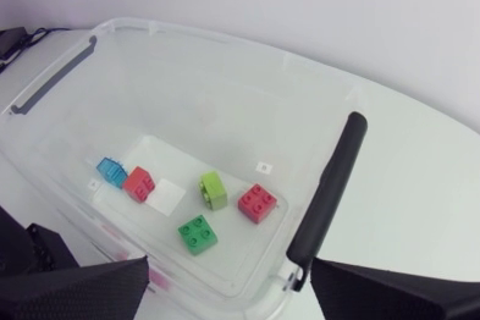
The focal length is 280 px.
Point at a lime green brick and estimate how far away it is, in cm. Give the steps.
Pixel: (213, 189)
Endpoints: (205, 173), (220, 208)
Size in the image = sqrt((220 - 205)^2 + (208 - 173)^2) = 38 px
Real size: about 4.4 cm
Depth = focal length * real size / size in the image = 280 * 4.4 / 38 = 32.4 cm
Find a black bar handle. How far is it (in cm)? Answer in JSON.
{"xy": [315, 221], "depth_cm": 13.0}
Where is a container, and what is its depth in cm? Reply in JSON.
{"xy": [183, 101], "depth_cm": 30.2}
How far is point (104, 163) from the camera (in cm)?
32.8
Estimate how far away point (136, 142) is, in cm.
38.3
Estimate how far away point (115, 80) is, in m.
0.29
